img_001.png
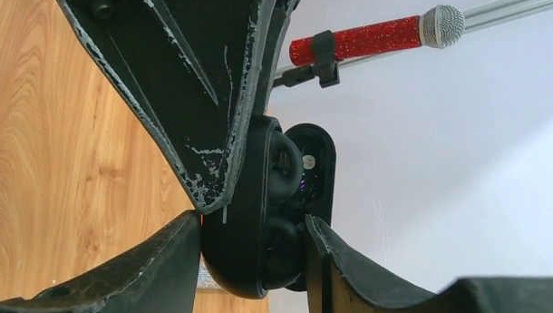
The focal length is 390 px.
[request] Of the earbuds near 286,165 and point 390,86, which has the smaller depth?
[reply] The earbuds near 286,165.
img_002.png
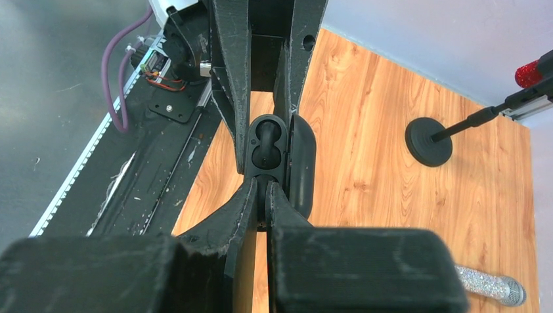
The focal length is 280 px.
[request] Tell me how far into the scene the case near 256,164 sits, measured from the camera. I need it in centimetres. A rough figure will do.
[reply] Roughly 16 cm.
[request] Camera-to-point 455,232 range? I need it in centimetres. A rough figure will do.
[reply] Roughly 55 cm.
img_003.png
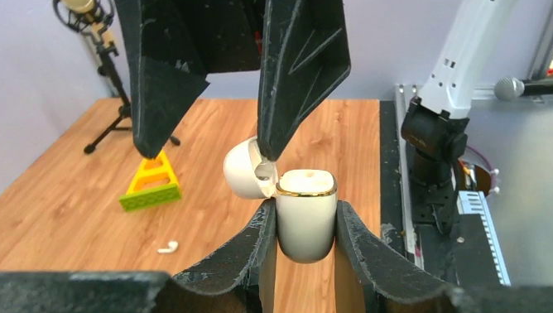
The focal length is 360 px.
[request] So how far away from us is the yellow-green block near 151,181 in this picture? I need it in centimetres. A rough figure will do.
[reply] Roughly 68 cm.
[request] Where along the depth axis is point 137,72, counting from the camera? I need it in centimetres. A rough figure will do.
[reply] Roughly 18 cm.
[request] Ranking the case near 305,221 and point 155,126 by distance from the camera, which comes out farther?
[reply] Point 155,126.
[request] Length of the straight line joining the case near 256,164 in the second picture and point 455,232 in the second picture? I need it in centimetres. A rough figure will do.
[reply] Roughly 56 cm.
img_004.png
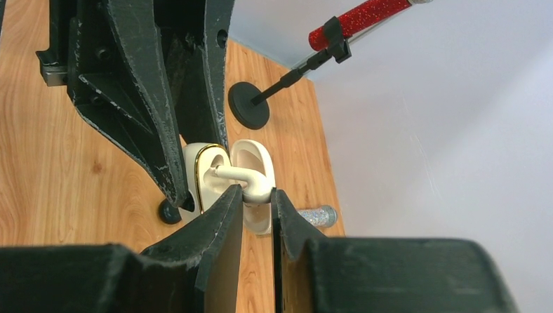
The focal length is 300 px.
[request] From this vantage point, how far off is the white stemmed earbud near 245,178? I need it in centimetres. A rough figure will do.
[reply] Roughly 14 cm.
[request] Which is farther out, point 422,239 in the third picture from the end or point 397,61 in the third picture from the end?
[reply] Point 397,61 in the third picture from the end.
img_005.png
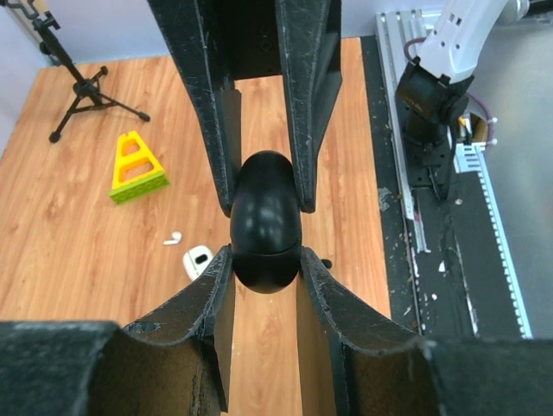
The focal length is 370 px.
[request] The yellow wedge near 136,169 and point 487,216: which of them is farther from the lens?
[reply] The yellow wedge near 136,169.
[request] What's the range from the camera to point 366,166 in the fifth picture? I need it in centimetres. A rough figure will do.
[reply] Roughly 61 cm.
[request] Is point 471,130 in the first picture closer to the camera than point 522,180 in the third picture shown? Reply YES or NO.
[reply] NO.
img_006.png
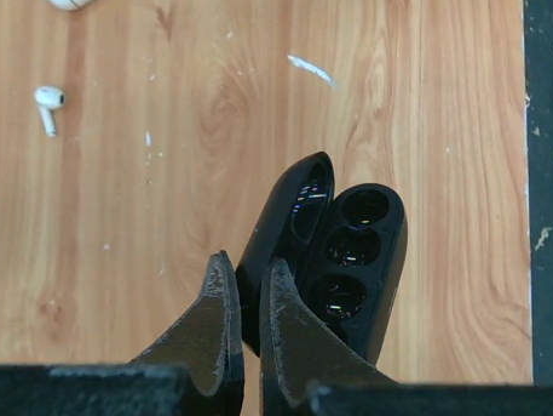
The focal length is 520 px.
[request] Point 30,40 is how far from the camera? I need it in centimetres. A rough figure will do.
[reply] Roughly 34 cm.
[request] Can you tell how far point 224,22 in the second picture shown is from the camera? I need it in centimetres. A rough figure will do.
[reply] Roughly 16 cm.
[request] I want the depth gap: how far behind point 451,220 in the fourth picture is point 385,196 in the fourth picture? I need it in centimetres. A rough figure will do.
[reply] Roughly 10 cm.
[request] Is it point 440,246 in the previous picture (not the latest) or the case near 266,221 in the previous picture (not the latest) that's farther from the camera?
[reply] Point 440,246 in the previous picture (not the latest).
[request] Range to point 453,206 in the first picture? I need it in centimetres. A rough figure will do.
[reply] Roughly 68 cm.
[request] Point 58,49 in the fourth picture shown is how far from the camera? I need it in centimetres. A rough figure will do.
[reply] Roughly 14 cm.
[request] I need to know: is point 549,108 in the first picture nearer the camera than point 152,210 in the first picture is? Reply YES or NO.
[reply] NO.
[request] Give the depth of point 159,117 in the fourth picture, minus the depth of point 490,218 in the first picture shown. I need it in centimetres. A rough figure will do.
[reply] -51 cm.
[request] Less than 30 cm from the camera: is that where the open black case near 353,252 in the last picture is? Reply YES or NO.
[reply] YES.
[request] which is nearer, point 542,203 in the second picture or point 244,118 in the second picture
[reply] Point 244,118 in the second picture.
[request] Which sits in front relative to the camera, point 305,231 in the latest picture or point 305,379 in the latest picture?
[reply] Point 305,379 in the latest picture.
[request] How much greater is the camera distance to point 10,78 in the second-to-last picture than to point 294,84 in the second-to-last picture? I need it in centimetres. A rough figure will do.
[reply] Roughly 62 cm.
